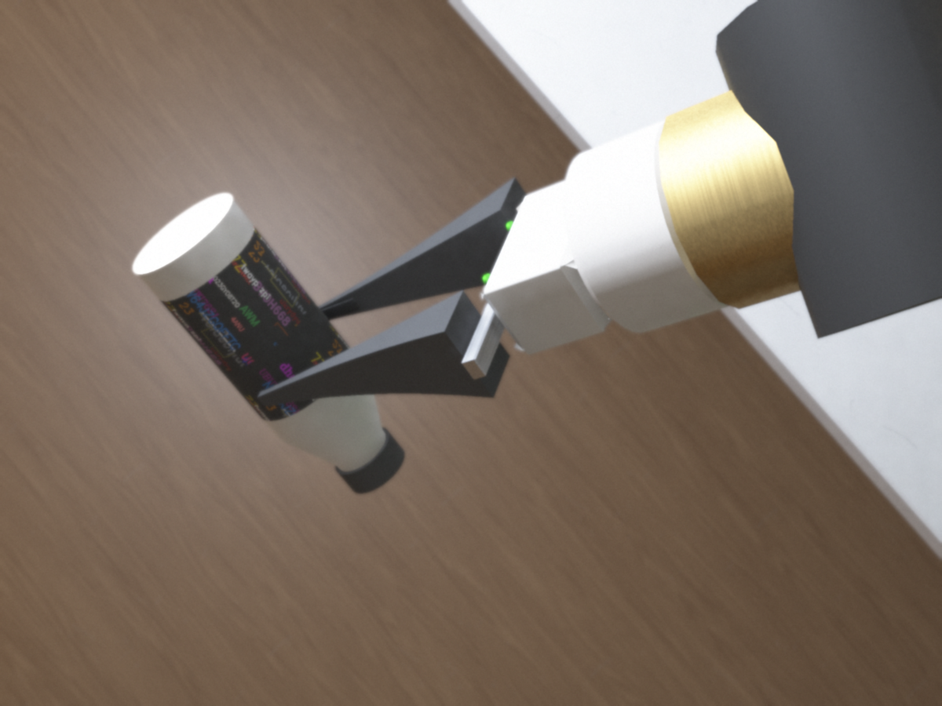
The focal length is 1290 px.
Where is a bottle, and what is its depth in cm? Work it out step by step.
Position in the image: (264, 336)
Endpoints: (173, 222), (383, 484)
Size in the image = sqrt((383 - 173)^2 + (484 - 222)^2) = 336 px
Physical size: about 14.7 cm
Depth = focal length * physical size / size in the image = 1290 * 14.7 / 336 = 56.4 cm
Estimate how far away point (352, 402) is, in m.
0.55
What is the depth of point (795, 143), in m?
0.39
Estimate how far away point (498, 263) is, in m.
0.47
